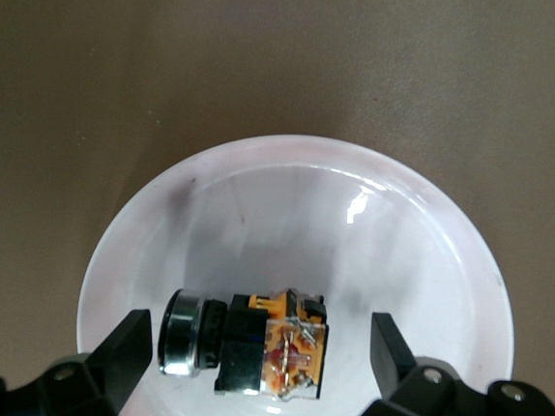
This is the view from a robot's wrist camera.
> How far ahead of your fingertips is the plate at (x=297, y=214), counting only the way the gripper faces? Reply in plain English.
The approach depth from the fingertips to the plate at (x=297, y=214) is about 0.2 inches.
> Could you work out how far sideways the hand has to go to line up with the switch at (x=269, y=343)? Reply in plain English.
Laterally, the switch at (x=269, y=343) lies away from the gripper tips by 0.1 inches to the right.
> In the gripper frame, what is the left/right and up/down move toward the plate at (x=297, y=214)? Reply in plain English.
To center the plate at (x=297, y=214) on the tool axis, the gripper moves 0.6 inches to the right and 1.8 inches up.
